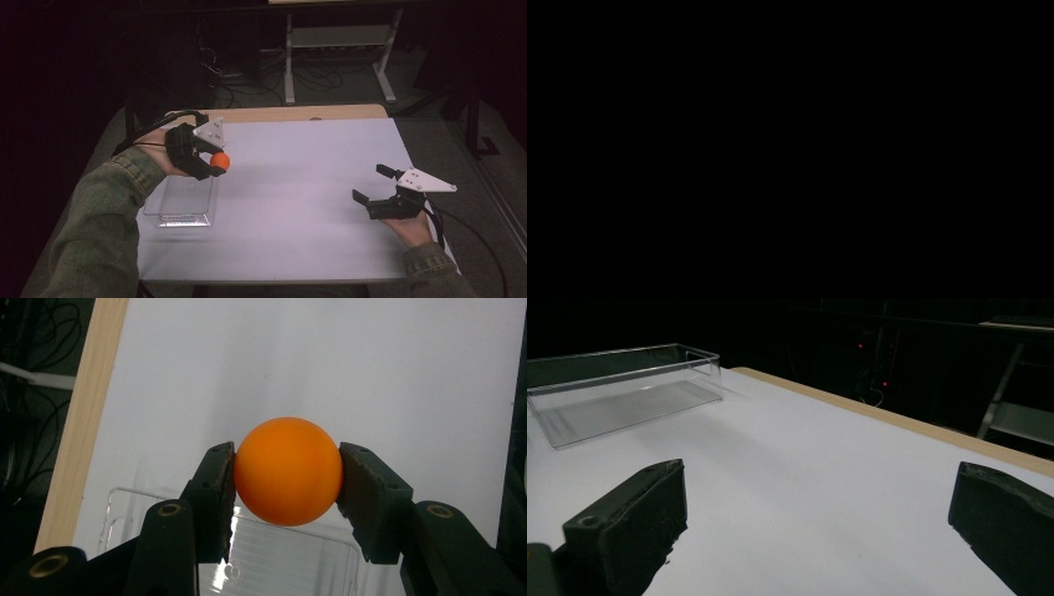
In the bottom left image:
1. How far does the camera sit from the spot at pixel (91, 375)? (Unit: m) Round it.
The spot at pixel (91, 375) sits about 0.44 metres away.
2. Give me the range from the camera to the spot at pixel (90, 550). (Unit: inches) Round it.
It's about 15 inches away.
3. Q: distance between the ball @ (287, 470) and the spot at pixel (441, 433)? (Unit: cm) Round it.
27 centimetres
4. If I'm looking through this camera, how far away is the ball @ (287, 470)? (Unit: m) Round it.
The camera is 0.08 metres from the ball @ (287, 470).
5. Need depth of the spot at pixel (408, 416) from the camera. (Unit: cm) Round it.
Roughly 29 centimetres.
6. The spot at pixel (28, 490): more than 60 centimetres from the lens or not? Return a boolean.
True
